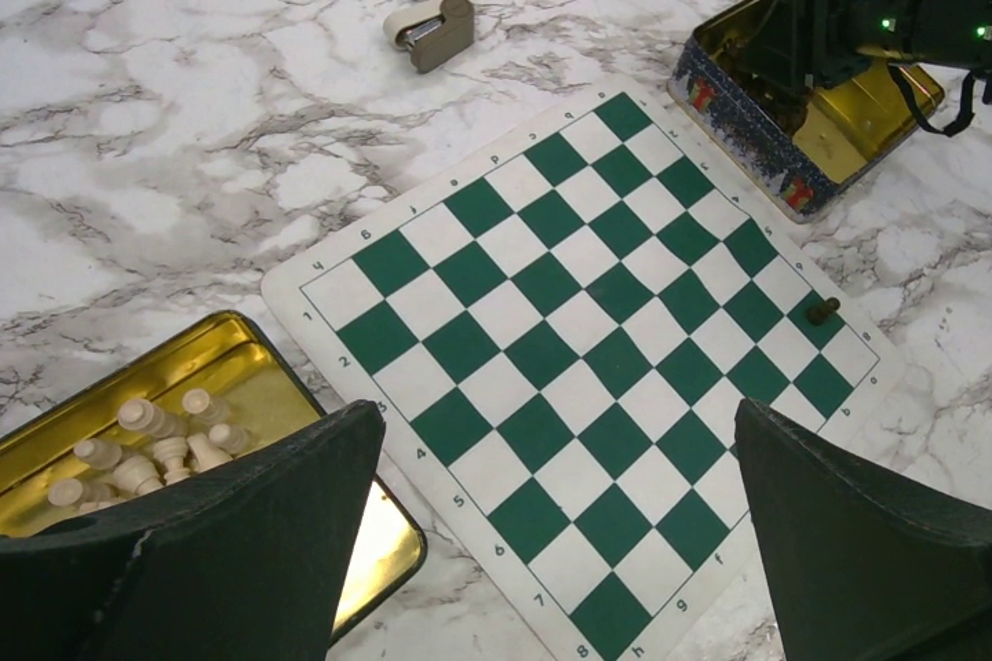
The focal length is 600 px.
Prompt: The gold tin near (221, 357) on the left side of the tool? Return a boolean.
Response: True

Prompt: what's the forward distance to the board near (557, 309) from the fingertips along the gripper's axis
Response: 8 inches.

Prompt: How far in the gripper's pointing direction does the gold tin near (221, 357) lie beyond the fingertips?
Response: 5 inches.

